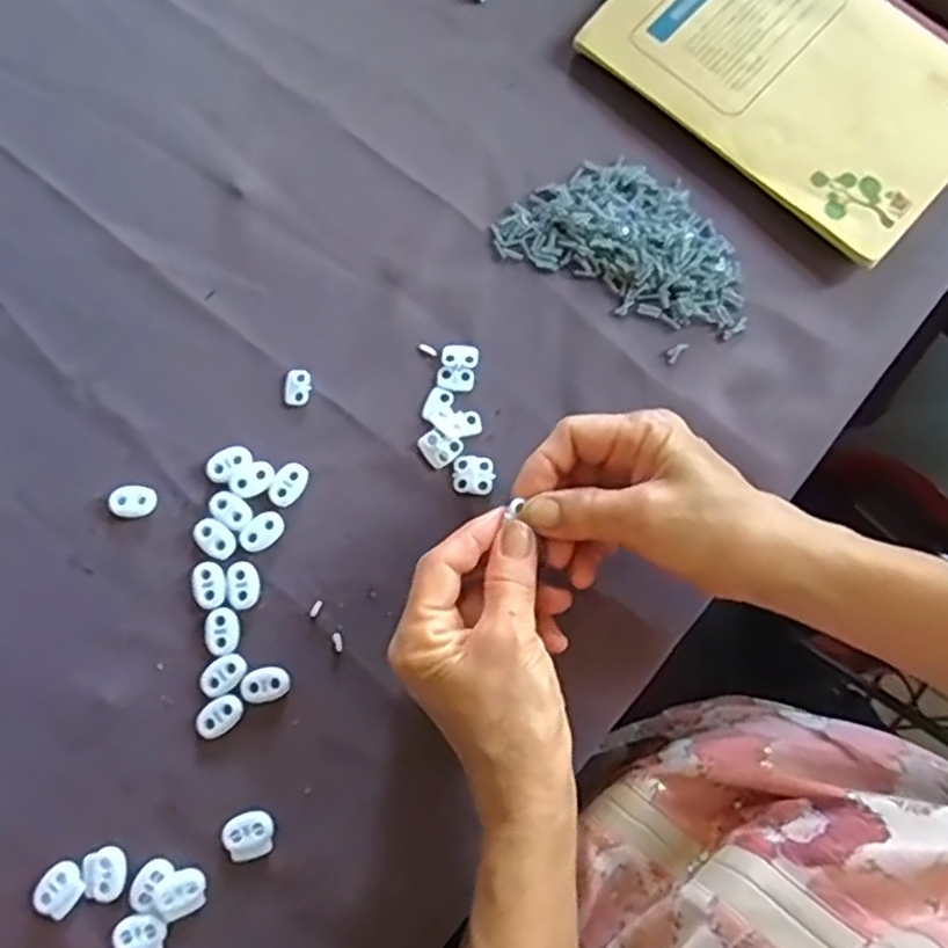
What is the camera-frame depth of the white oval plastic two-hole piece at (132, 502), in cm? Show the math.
Opposite edges: (107, 502), (157, 502)
Physical size across the line of sight ≈ 2.5 cm
Size in the image = 157 − 107 = 50 px
Focal length ≈ 770 px
Depth = focal length × physical size / size in the image = 770 × 2.5 / 50 = 38.5 cm
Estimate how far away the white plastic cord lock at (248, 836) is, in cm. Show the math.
Opposite edges: (221, 836), (274, 836)
Physical size across the line of sight ≈ 2.4 cm
Size in the image = 274 − 221 = 53 px
Depth = focal length × physical size / size in the image = 770 × 2.4 / 53 = 34.9 cm
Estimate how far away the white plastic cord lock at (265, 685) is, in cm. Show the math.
Opposite edges: (239, 686), (291, 686)
Physical size across the line of sight ≈ 2.5 cm
Size in the image = 291 − 239 = 52 px
Depth = focal length × physical size / size in the image = 770 × 2.5 / 52 = 37.0 cm
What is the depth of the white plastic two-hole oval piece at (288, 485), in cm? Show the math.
Opposite edges: (301, 464), (274, 505)
Physical size across the line of sight ≈ 2.5 cm
Size in the image = √((301 − 274)² + (505 − 464)²) = 49 px
Depth = focal length × physical size / size in the image = 770 × 2.5 / 49 = 39.3 cm
